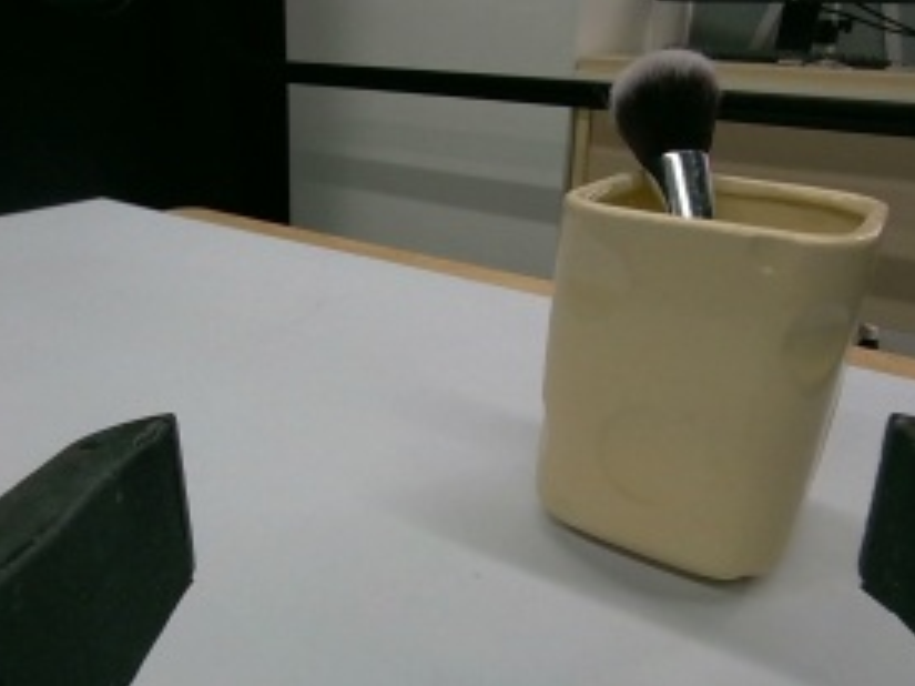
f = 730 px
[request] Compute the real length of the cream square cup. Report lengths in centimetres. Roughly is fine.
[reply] 13
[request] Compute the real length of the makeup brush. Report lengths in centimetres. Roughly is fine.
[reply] 5
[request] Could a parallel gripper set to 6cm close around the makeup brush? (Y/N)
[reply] Y
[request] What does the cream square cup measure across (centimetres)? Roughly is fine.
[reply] 8
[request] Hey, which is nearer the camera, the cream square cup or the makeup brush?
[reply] cream square cup
